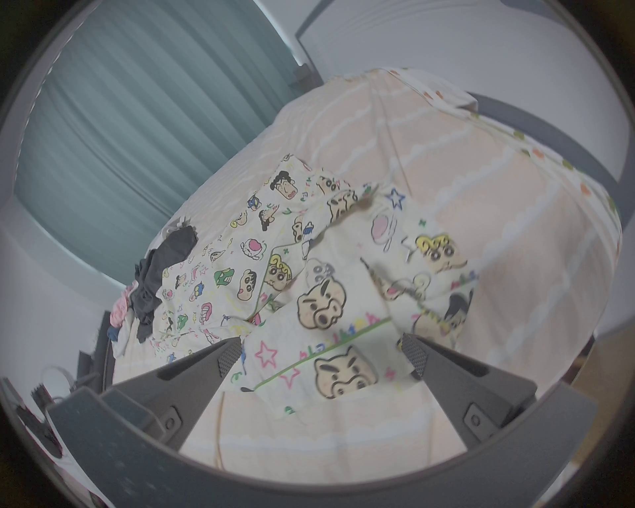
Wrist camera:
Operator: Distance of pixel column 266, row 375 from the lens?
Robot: 14.4 cm.
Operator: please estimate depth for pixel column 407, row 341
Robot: 8.5 cm.
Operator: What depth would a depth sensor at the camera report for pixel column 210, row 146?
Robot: 111.5 cm.
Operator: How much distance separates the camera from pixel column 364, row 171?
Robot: 22.7 cm.
